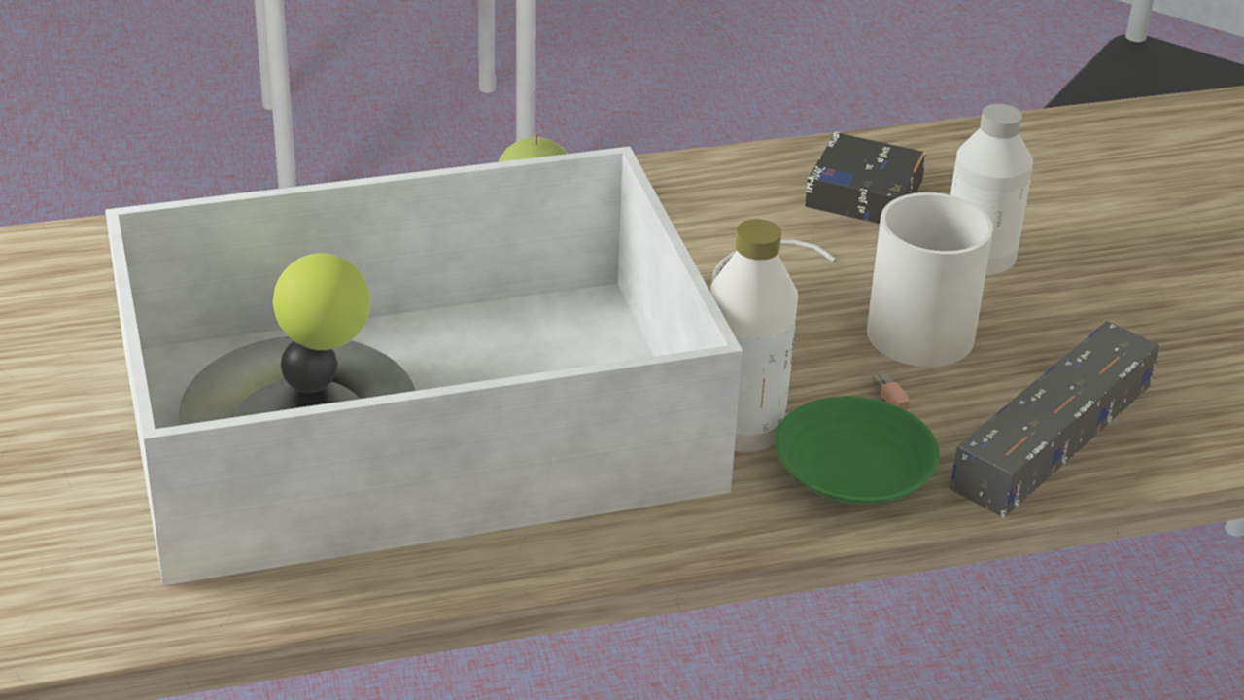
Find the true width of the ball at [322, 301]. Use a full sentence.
The estimated width of the ball at [322, 301] is 0.07 m.
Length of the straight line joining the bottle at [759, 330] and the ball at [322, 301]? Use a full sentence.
distance from the bottle at [759, 330] to the ball at [322, 301] is roughly 0.30 m
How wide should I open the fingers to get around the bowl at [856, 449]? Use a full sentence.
The width of the bowl at [856, 449] is 0.11 m.
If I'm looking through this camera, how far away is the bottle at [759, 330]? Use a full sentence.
The estimated depth of the bottle at [759, 330] from the camera is 1.39 m.
